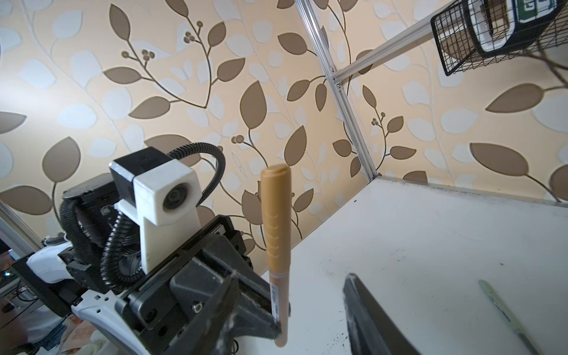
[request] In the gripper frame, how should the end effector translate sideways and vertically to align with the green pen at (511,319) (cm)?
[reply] Right by 33.2cm; down by 22.8cm.
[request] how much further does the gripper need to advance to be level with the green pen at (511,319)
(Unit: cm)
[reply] ~11.4cm.
